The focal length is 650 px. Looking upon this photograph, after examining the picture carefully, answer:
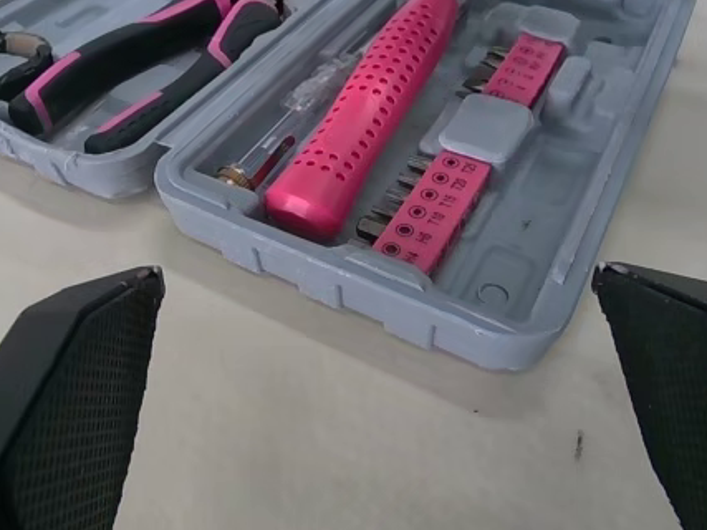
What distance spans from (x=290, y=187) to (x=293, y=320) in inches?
1.47

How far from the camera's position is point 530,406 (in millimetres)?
165

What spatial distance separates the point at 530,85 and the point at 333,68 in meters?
0.069

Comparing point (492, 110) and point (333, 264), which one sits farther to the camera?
point (492, 110)

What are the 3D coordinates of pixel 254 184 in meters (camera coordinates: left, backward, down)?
(0.030, -0.194, -0.024)

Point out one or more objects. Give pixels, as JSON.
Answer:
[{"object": "tool case", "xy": [596, 151]}]

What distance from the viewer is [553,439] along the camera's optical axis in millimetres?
159

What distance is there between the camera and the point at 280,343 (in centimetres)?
17.8

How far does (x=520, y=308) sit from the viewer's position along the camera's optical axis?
17.8 cm

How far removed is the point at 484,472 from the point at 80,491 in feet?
0.346

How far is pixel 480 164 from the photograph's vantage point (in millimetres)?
198

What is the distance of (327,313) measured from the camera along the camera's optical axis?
0.607 feet

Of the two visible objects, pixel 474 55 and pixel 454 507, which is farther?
pixel 474 55

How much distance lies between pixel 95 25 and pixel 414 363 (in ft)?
0.639

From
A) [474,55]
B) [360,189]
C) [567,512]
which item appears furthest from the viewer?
[474,55]

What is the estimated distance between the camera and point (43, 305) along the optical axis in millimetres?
78

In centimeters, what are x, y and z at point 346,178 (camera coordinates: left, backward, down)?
(0.2, -19.0, -2.6)

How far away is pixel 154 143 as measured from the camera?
0.200 m
